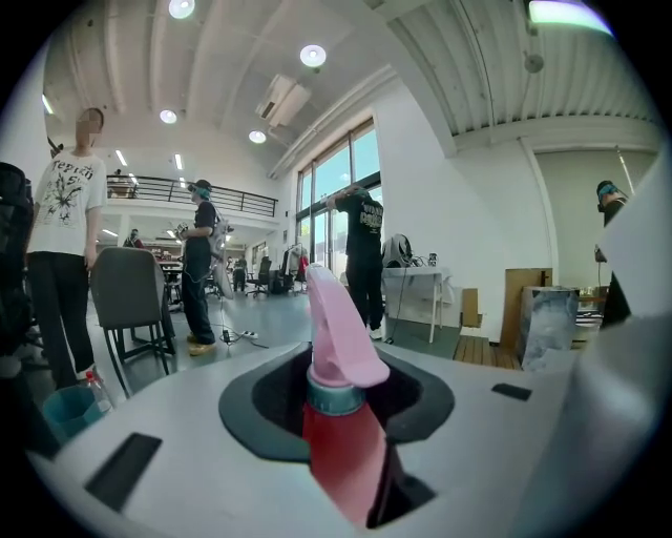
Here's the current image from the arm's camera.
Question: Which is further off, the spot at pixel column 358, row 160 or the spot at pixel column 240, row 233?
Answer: The spot at pixel column 240, row 233.

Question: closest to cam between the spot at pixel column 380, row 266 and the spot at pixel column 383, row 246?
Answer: The spot at pixel column 380, row 266.

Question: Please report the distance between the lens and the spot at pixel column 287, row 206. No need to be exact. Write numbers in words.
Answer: Seventeen feet.

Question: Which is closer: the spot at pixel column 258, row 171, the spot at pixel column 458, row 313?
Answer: The spot at pixel column 458, row 313.

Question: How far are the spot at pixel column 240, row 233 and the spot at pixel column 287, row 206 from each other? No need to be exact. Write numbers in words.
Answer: Seven feet.

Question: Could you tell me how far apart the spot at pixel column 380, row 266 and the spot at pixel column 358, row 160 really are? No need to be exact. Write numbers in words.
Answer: Eleven feet.

